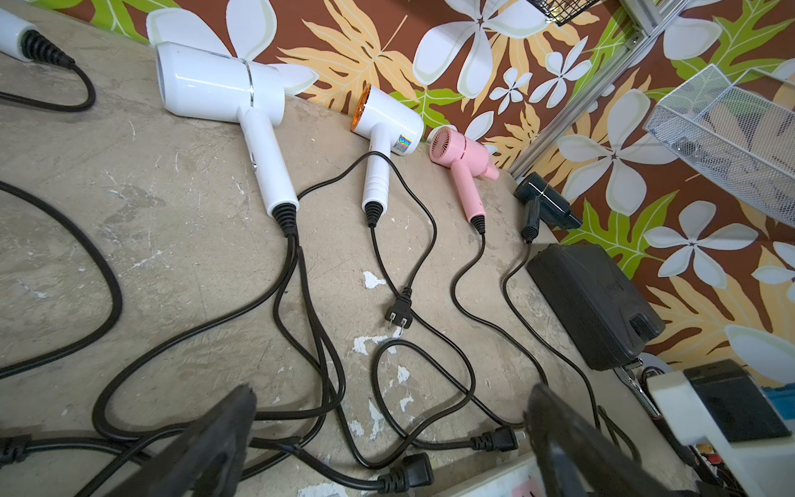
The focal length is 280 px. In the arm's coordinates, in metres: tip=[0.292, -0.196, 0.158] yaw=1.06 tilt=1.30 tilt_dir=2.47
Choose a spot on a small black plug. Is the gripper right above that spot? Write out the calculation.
Small black plug: pixel (398, 313)
Going straight down, the gripper lands at: (288, 470)
Offset right in the image ≈ 0.075 m
Offset up in the image ≈ 0.124 m
Image right, in the arm's axes = (cos(yaw), sin(yaw)) = (cos(1.06), sin(1.06)) = (0.489, 0.872)
Image up, in the arm's axes = (-sin(yaw), cos(yaw)) = (-0.872, 0.489)
Move = offset right × image right + offset up × image up = 0.075 × (0.489, 0.872) + 0.124 × (-0.872, 0.489) = (-0.071, 0.126) m
New position = tip + move = (0.292, -0.196) + (-0.071, 0.126) = (0.221, -0.070) m
Length of the move = √((-0.071)² + 0.126²) = 0.145 m
Lined up (within 0.02 m)? 0.145 ≥ 0.02, so no
